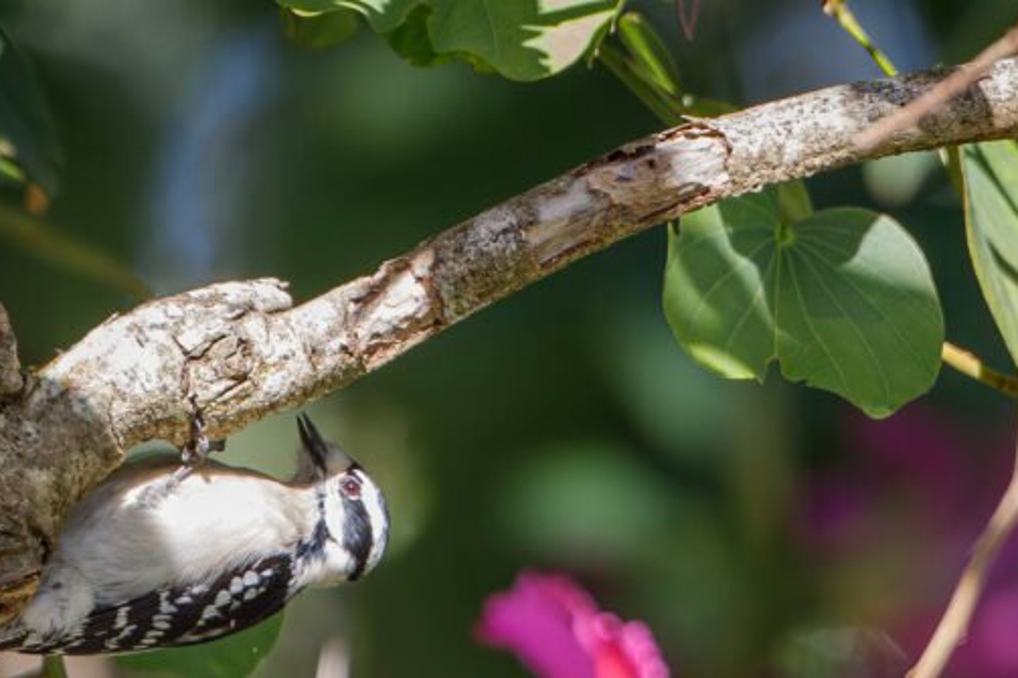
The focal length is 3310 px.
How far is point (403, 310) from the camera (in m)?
0.845
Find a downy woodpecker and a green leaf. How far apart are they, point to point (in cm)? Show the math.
Downy woodpecker: at (189, 555), depth ≈ 105.5 cm
Green leaf: at (806, 300), depth ≈ 89.6 cm
Difference in the image plane ≈ 19.1 cm
Depth difference = 105.5 − 89.6 = 15.9 cm
Distance = √(difference in the image plane² + depth difference²) = √(19.1² + 15.9²) = 24.9 cm
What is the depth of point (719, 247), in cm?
89.5
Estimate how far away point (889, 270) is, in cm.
89.6
